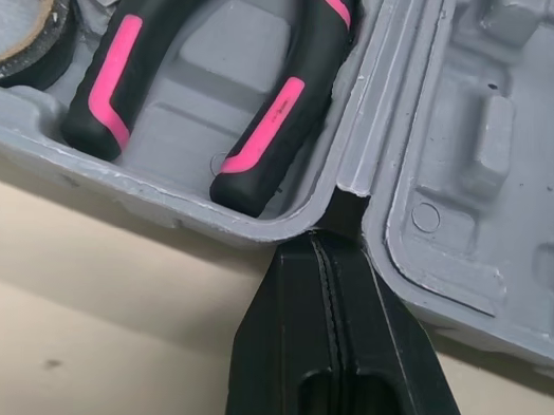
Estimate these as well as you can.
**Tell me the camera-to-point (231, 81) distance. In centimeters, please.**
10.2 centimetres

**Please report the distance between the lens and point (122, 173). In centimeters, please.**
7.9 centimetres

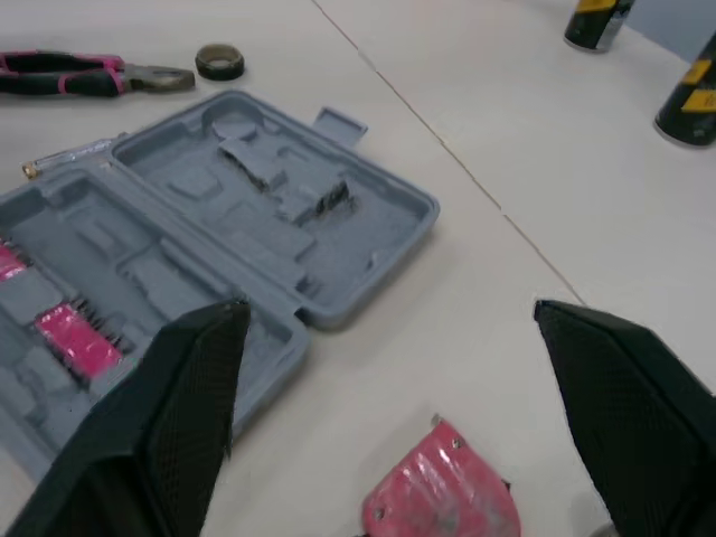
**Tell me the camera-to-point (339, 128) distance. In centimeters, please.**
32.6 centimetres

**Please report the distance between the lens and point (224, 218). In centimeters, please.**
27.5 centimetres

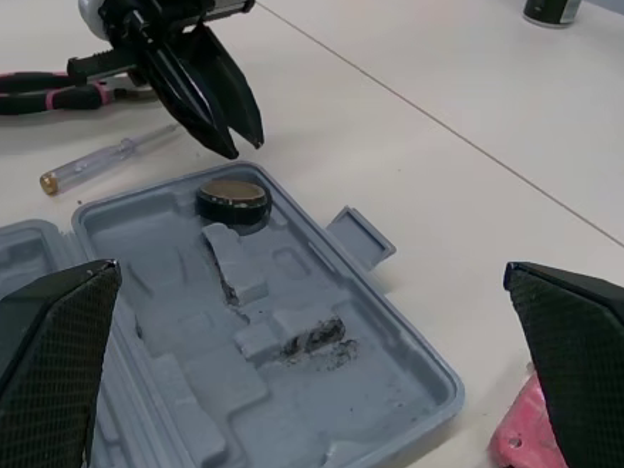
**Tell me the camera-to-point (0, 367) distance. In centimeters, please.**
6.2 centimetres

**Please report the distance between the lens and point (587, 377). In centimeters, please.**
8.1 centimetres

